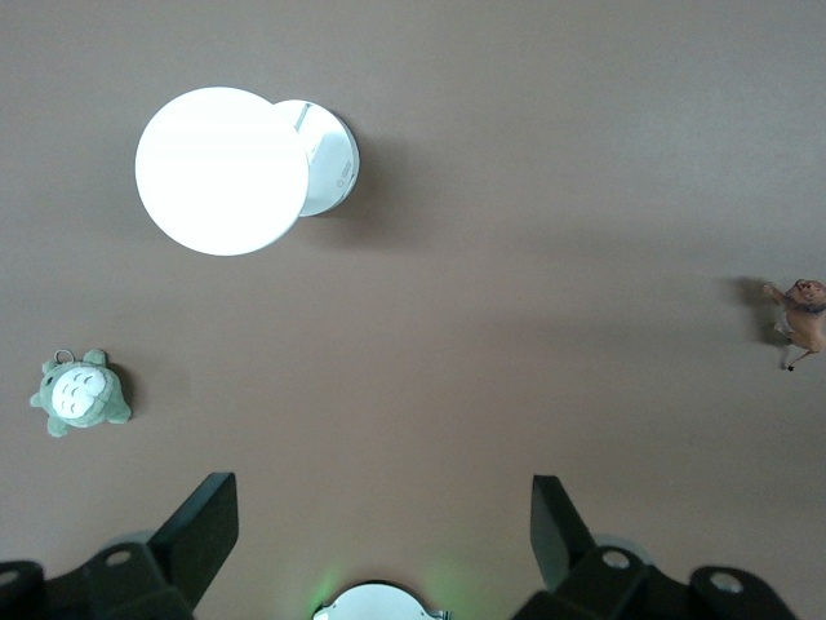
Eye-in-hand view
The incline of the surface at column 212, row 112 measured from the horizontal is 18 degrees.
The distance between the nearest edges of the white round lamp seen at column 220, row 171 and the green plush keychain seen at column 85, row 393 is 11.8 inches.
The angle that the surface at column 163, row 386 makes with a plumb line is 90 degrees.
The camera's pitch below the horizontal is 74 degrees.
